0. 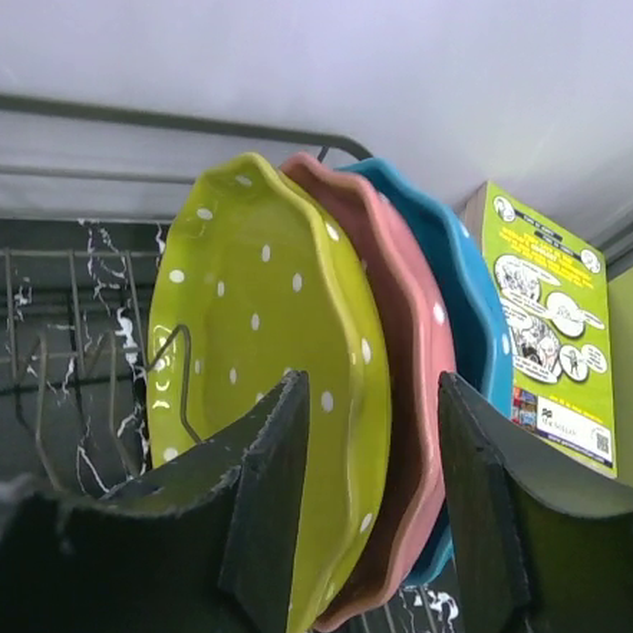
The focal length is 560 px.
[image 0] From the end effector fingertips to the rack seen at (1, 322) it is 25 cm.
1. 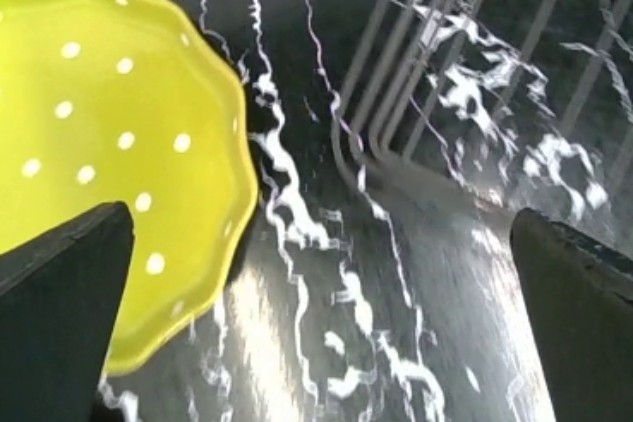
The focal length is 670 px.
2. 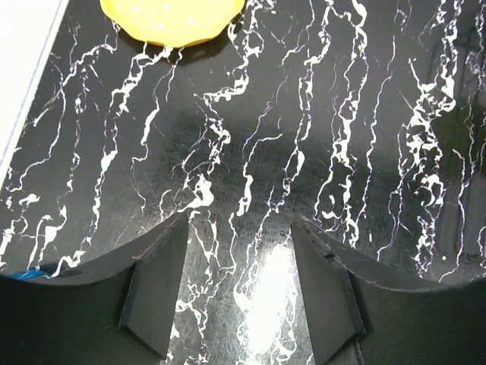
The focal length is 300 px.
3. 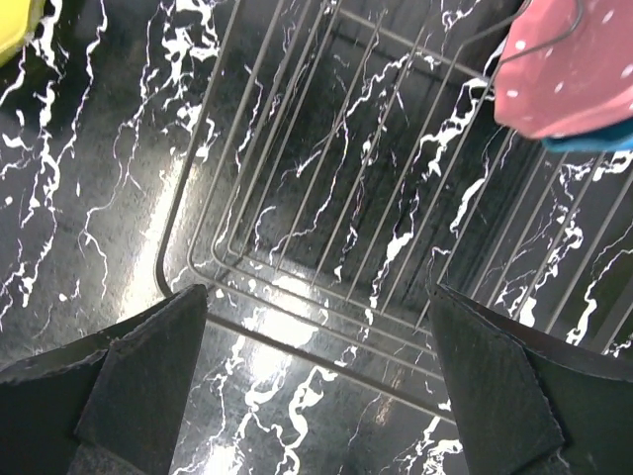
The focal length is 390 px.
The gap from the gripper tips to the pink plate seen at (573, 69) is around 20 cm.
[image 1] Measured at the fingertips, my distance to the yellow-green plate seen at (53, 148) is 23 cm.
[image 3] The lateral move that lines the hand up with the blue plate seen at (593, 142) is 14 cm right.
